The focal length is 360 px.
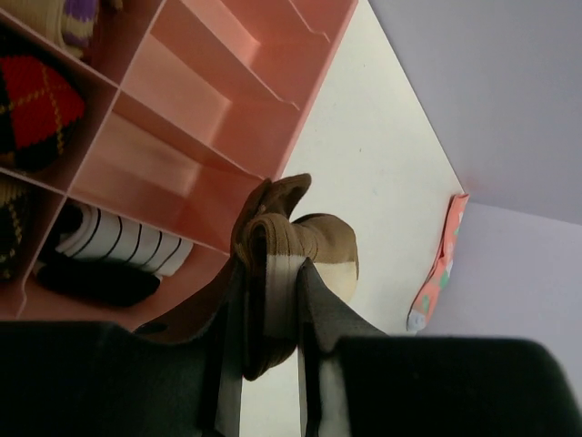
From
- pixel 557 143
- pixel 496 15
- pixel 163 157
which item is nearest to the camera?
pixel 163 157

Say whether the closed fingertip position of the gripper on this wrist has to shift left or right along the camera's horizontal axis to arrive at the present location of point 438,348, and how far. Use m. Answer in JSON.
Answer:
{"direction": "right", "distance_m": 0.019}

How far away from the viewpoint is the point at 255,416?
47.4 centimetres

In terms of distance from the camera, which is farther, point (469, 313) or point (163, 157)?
point (469, 313)

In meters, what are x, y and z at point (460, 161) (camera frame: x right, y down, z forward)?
(0.367, -0.127, 0.760)

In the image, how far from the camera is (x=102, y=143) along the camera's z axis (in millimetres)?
238

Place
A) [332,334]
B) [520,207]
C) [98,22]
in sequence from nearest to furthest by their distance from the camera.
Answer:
1. [332,334]
2. [98,22]
3. [520,207]

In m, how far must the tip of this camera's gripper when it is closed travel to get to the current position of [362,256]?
0.455

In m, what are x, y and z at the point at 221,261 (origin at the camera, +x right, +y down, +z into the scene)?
(-0.049, 0.030, 0.258)

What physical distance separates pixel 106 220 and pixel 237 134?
123 mm

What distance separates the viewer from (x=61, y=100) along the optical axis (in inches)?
6.46

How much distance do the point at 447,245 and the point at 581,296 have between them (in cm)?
30.6

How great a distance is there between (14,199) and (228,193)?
13.9cm

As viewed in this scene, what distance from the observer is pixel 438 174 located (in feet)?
2.466

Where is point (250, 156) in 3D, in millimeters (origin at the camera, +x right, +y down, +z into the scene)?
(-30, -50, 273)

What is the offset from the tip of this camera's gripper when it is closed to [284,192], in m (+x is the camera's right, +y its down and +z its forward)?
(0.004, -0.030, 0.007)

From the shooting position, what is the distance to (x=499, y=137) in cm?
59.2

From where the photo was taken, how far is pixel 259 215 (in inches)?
5.83

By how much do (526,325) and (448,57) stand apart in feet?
2.337

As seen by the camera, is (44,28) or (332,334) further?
(44,28)

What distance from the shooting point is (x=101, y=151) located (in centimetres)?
23.8

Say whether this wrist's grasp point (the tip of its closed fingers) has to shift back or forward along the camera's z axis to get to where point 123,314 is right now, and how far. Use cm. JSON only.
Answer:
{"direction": "forward", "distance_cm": 7.6}

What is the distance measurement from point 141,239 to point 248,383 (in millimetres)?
287

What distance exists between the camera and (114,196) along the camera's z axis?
25.1cm

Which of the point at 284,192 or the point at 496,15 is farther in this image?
the point at 496,15

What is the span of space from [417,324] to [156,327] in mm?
887

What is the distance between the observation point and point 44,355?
32 millimetres
